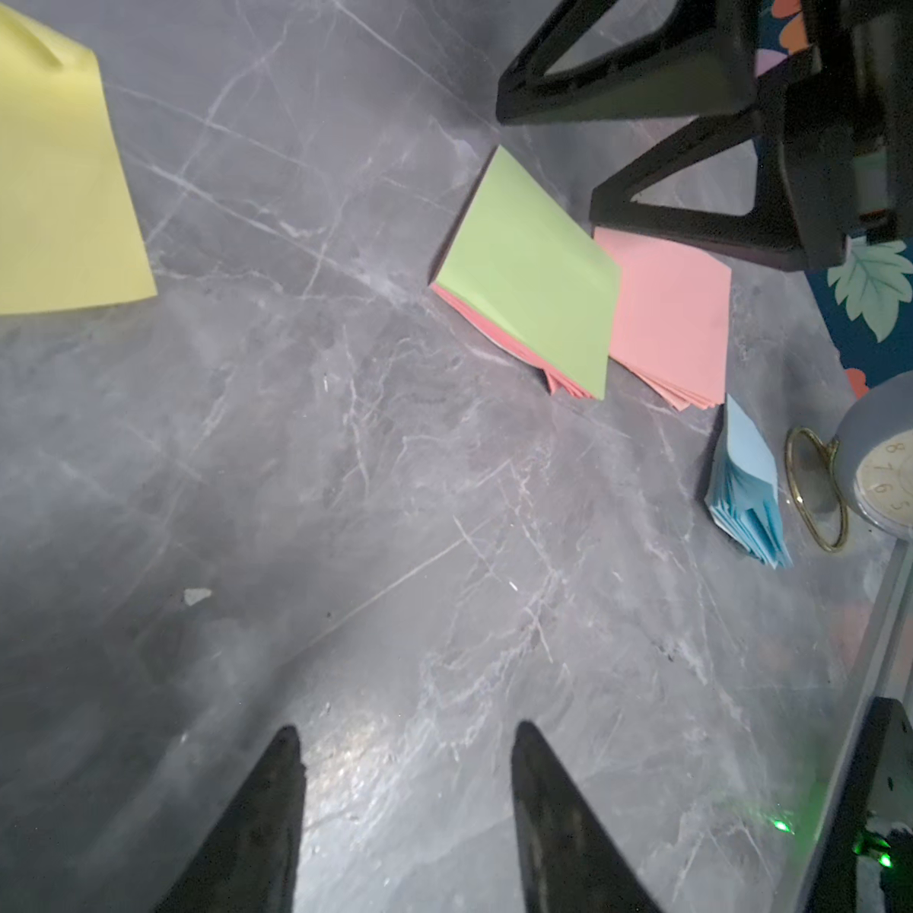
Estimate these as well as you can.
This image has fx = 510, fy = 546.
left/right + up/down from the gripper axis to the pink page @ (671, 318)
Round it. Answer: It's 12 centimetres right and 3 centimetres up.
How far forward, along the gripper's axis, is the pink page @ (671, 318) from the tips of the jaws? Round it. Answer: About 19 centimetres along the axis.
